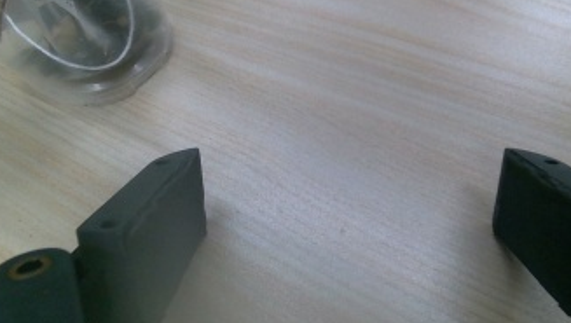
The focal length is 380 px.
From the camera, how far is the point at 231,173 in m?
0.112

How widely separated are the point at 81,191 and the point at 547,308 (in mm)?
128

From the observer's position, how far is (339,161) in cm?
11.1

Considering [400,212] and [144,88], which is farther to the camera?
[144,88]

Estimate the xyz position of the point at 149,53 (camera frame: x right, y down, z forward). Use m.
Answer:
(-0.045, -0.036, 0.130)

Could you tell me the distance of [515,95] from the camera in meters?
0.117

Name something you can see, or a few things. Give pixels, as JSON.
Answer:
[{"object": "clear plastic cup", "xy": [77, 18]}]

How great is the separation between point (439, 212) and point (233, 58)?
0.276 feet

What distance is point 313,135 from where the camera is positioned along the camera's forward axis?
0.381ft

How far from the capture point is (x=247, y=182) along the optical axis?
11.1 cm

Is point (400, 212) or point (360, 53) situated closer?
point (400, 212)

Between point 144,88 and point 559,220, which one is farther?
point 144,88

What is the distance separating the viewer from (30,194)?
0.115 metres

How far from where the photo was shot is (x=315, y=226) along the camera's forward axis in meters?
0.103

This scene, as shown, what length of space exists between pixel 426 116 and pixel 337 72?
0.033 metres

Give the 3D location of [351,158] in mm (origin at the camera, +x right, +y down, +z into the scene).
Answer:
(20, -1, 112)

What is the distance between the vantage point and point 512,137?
11.0cm

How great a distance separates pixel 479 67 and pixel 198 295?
4.42 inches
